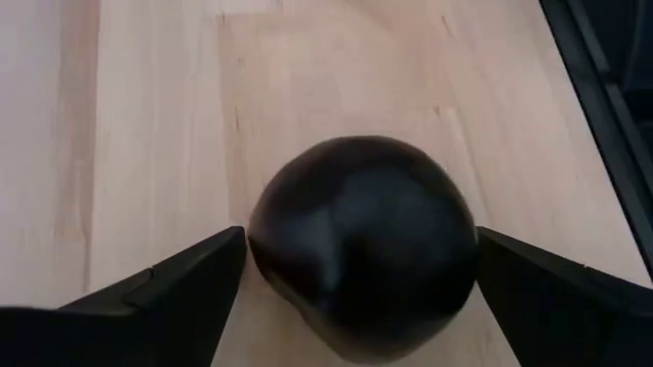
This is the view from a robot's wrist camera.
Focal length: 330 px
From where this photo was taken, how far away is the near-black round fruit?
7.8 cm
Along the gripper frame's vertical axis, how far is the near-black round fruit from where the gripper points?
up by 1.8 cm
